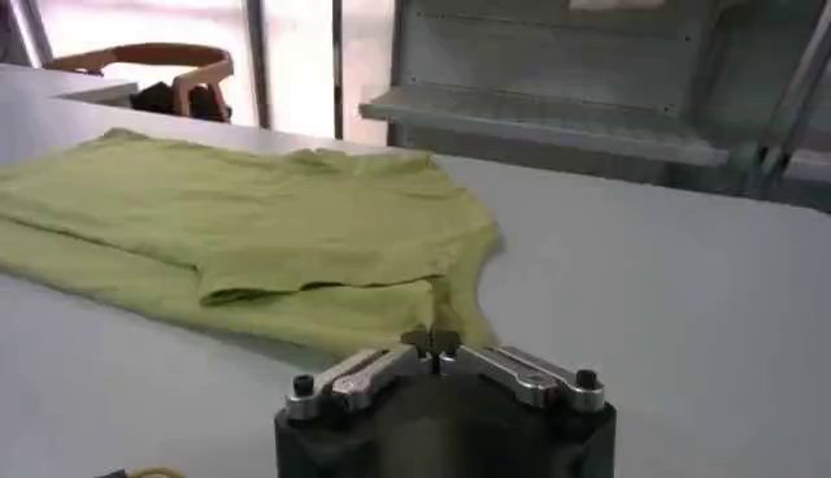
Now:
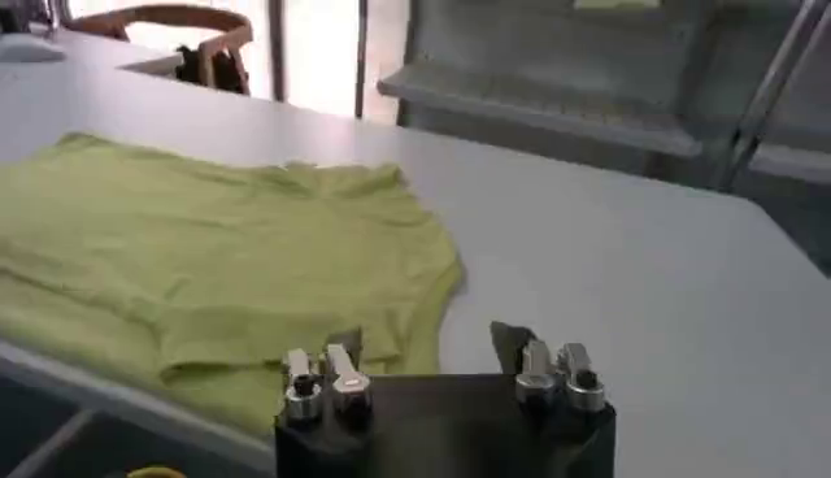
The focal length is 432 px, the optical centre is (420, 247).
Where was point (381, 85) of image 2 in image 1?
[363, 108]
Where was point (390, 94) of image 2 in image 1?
[373, 117]
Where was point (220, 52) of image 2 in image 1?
[197, 86]
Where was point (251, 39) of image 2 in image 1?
[231, 73]
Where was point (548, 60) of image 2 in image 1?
[544, 74]
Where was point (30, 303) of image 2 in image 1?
out of view
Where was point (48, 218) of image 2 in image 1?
out of view
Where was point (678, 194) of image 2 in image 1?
[722, 206]
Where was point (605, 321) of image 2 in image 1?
[670, 407]
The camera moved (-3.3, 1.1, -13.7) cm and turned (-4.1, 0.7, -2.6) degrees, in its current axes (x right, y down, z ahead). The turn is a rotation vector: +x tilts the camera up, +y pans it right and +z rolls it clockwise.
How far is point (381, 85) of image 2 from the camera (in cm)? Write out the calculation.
In image 1: (363, 108)
Lens distortion: small
With the camera's turn undone = (363, 108) rotated by (4.1, -0.7, 2.6) degrees = (363, 70)
Shift in x = 363 − 381 = -18 px
Pixels from centre = 363 − 420 = -57 px
Depth = (focal length × move right − pixels from centre × move ahead) / shift = (432 × (-3.3) − (-57) × (-13.7)) / (-18) = (-1425.6 − 780.9) / (-18) = -2206.5 / (-18) = 122.6 cm
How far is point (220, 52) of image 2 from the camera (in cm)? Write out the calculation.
In image 1: (197, 86)
Lens distortion: small
With the camera's turn undone = (197, 86) rotated by (4.1, -0.7, 2.6) degrees = (192, 38)
Shift in x = 192 − 220 = -28 px
Pixels from centre = 192 − 420 = -228 px
Depth = (focal length × move right − pixels from centre × move ahead) / shift = (432 × (-3.3) − (-228) × (-13.7)) / (-28) = (-1425.6 − 3123.6) / (-28) = -4549.2 / (-28) = 162.5 cm
